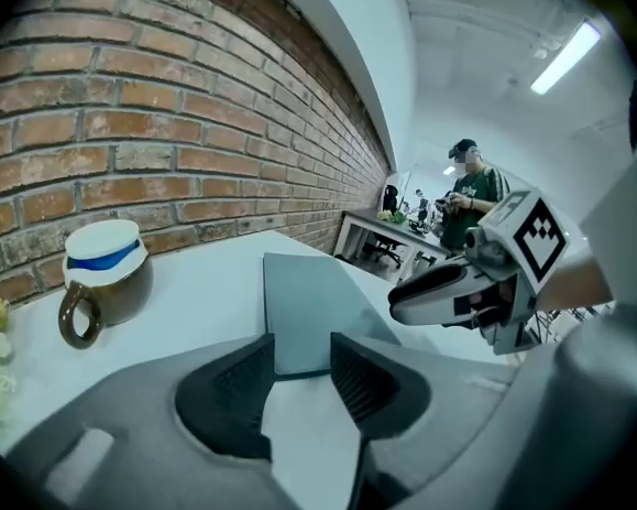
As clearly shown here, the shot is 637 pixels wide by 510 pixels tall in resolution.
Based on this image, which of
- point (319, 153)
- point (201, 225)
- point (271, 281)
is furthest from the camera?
point (319, 153)

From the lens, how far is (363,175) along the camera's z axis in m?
1.336

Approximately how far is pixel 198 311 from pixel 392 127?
1.591 m

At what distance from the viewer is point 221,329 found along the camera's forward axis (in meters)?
0.145

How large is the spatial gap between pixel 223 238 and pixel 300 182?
1.251 feet

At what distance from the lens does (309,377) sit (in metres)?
0.129

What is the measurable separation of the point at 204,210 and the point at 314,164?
1.644 feet

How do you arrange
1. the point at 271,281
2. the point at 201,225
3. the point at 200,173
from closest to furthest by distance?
the point at 271,281 → the point at 200,173 → the point at 201,225

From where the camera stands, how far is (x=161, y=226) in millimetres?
262

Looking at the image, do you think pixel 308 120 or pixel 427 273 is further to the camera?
pixel 308 120

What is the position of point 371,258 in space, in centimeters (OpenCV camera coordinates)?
(88.2, 5.6, 272.3)

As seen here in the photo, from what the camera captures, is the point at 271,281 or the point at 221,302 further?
the point at 271,281

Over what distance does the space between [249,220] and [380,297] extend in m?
0.425

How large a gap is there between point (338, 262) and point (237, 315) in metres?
0.221

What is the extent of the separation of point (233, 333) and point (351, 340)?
12.0cm

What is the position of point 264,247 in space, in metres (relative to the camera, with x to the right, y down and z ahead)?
(-0.113, -0.016, 0.337)

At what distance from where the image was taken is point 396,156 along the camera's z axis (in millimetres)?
1732

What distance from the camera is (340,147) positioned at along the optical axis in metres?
0.799

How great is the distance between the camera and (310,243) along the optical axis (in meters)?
0.956

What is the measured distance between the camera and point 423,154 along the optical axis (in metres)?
2.581

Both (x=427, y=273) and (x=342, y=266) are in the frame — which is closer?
(x=427, y=273)

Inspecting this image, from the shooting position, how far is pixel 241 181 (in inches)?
15.84

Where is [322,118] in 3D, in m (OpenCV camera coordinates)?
(0.026, -0.567, 0.575)
